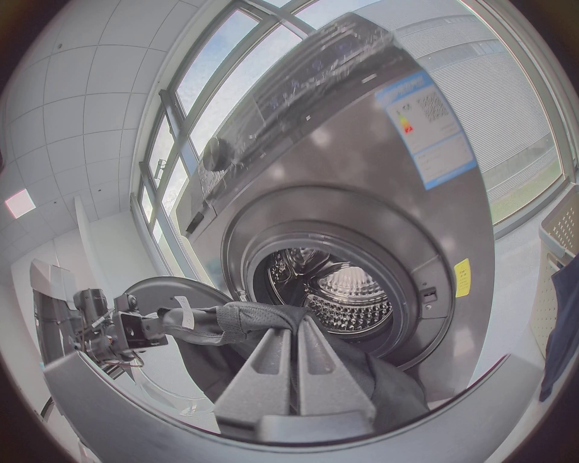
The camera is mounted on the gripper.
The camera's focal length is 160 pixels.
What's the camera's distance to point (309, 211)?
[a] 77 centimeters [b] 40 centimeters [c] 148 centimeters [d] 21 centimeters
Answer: [d] 21 centimeters
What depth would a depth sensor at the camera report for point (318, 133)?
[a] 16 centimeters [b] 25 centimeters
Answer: [a] 16 centimeters
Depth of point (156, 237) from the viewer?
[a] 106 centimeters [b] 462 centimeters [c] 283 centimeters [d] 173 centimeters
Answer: [c] 283 centimeters
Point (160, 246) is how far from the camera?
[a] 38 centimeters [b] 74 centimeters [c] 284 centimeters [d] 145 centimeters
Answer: [c] 284 centimeters
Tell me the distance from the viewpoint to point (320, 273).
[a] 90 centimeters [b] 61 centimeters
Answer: [b] 61 centimeters
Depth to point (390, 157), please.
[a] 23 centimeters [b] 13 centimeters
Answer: [b] 13 centimeters
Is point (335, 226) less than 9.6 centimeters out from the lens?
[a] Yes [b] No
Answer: [b] No
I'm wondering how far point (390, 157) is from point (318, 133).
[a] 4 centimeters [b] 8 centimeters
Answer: [b] 8 centimeters
